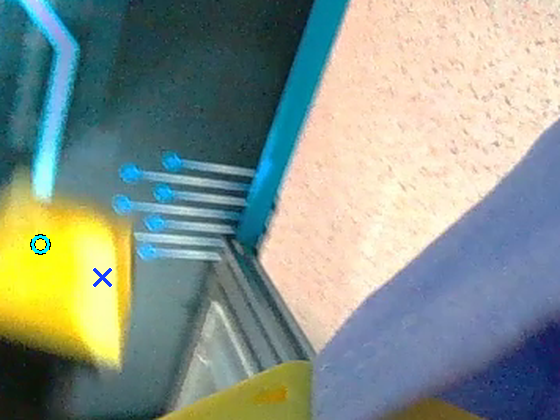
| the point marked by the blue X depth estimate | 0.15 m |
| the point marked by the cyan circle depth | 0.14 m |
